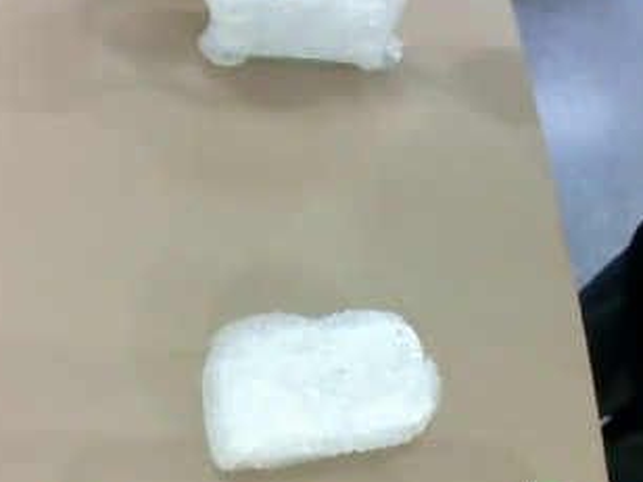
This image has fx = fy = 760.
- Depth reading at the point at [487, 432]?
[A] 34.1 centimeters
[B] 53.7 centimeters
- B
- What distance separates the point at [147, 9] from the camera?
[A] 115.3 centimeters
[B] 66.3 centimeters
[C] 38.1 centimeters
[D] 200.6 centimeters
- B
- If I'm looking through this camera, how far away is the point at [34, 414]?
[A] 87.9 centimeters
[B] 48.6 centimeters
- B
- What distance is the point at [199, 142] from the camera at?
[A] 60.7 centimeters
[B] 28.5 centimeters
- A
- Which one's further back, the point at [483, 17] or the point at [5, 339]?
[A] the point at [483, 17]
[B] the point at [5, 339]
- A
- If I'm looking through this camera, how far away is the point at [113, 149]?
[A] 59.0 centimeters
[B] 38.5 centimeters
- A
